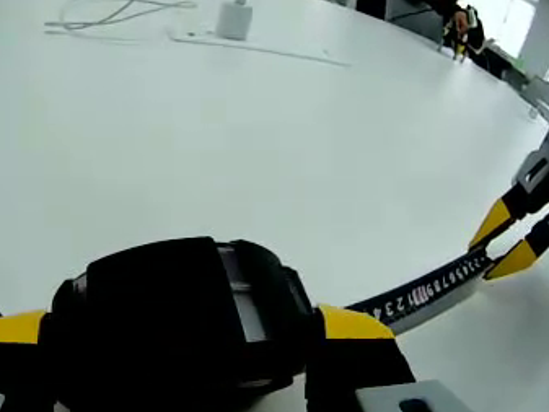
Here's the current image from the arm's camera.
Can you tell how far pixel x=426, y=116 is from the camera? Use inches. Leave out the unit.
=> 19.6
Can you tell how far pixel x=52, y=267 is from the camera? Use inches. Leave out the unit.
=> 5.8
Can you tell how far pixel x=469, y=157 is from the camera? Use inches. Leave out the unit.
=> 17.7
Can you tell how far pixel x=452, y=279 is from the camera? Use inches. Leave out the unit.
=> 9.1
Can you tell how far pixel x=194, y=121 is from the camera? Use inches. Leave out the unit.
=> 11.0
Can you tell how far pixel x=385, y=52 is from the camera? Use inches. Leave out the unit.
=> 28.8
